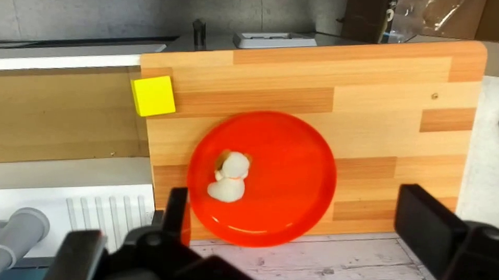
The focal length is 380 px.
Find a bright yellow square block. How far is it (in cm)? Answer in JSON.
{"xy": [155, 96], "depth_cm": 42.4}
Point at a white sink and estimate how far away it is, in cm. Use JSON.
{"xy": [21, 63], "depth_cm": 45.1}
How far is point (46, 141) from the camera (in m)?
0.568
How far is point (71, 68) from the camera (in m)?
0.513
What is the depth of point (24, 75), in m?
0.520
